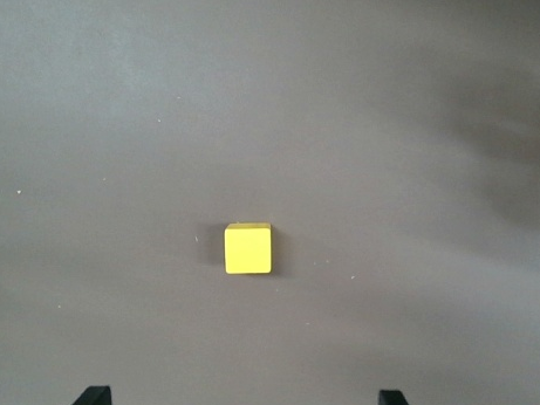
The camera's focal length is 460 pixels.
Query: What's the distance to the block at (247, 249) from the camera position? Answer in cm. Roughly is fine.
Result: around 49 cm
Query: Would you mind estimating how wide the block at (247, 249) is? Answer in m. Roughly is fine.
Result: around 0.05 m
